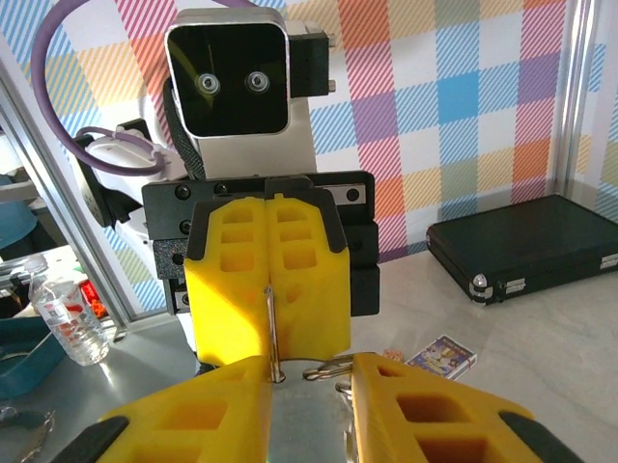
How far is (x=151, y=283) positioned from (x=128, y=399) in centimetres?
24.8

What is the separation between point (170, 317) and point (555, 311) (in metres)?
0.71

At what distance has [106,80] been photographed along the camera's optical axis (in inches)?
24.84

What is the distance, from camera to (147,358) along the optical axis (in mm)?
702

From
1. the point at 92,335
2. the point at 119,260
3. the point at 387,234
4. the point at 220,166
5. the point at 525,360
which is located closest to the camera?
the point at 220,166

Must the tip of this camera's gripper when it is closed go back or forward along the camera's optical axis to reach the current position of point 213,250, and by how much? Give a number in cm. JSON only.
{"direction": "forward", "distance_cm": 2.3}

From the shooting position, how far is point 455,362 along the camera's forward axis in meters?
0.54

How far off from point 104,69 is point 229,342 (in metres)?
0.68

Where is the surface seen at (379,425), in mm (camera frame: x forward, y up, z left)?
(61, -31, -12)

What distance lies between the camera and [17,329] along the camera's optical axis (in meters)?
0.79

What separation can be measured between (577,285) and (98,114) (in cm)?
87.5

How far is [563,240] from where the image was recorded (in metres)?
0.65

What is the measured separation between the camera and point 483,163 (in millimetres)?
827

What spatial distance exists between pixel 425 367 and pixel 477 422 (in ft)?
1.74

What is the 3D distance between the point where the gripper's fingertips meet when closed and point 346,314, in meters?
0.02

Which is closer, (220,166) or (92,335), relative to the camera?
(220,166)

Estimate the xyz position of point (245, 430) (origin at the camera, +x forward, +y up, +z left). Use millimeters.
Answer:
(62, -32, 10)

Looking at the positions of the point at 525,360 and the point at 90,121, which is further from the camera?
the point at 90,121

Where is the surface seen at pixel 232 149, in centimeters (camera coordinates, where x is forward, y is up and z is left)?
(16.3, 3.6, 3.1)

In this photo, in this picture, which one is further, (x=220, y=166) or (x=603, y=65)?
(x=603, y=65)

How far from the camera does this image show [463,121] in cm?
77.4

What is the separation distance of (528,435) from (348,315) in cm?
6.0

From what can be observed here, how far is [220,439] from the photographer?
0.189ft

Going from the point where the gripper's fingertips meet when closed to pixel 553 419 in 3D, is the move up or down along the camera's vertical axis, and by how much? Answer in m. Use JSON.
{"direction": "down", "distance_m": 0.193}

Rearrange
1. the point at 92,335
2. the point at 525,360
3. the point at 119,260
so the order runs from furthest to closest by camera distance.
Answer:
1. the point at 119,260
2. the point at 92,335
3. the point at 525,360

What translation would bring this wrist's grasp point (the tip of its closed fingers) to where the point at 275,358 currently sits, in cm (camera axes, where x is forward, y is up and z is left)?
(0.2, 0.4, 0.9)

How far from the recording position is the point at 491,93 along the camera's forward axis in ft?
2.49
